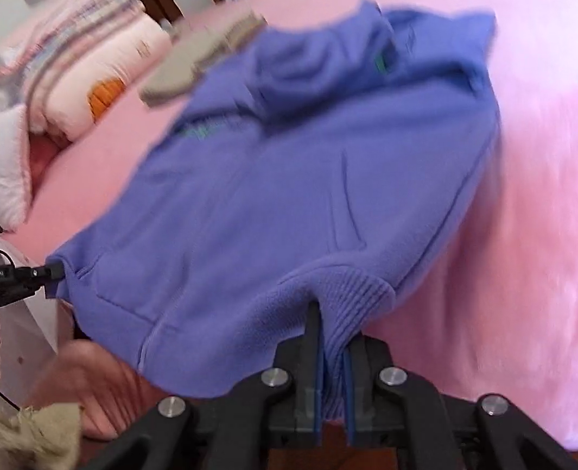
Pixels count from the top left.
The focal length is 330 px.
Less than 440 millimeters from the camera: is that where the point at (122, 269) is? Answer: Yep
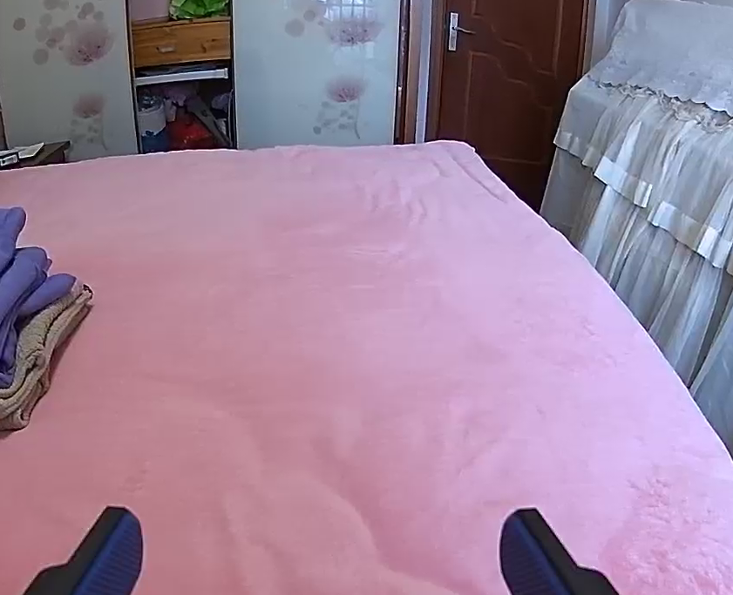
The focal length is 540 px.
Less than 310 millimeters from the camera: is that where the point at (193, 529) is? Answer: Nope
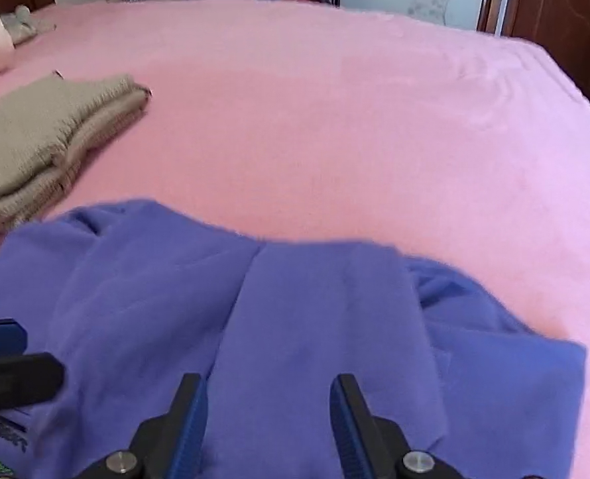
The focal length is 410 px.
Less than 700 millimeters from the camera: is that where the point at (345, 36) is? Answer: Nope
